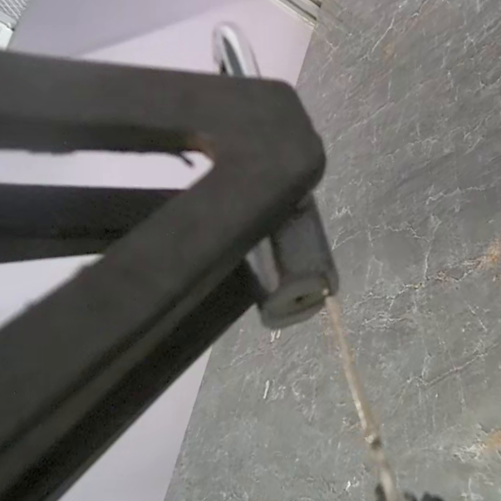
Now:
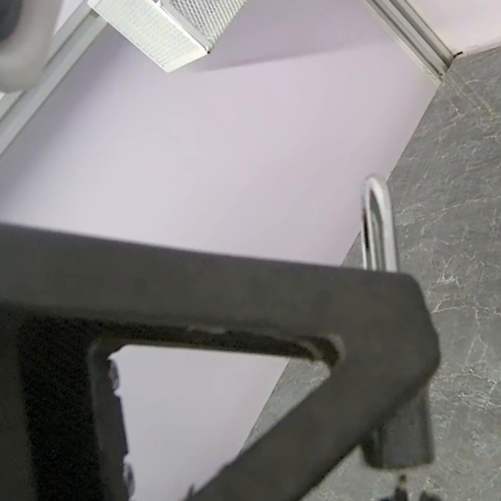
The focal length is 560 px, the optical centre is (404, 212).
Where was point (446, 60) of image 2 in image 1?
[318, 1]
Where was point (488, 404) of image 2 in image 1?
[390, 320]
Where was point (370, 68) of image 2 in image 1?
[238, 28]
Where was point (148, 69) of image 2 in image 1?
out of view
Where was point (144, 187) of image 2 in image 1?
hidden
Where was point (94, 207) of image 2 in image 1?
out of view
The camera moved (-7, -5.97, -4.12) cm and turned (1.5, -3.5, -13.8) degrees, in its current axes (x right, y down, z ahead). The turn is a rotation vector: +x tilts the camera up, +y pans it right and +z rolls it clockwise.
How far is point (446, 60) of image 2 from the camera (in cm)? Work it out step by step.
Same point in image 1: (318, 1)
Lens distortion: small, but non-square pixels can throw off triangulation
Depth by eye ≈ 86.5 cm
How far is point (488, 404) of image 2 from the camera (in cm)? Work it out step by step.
Same point in image 1: (390, 320)
Lens distortion: small, but non-square pixels can throw off triangulation
Depth by eye ≈ 43.5 cm
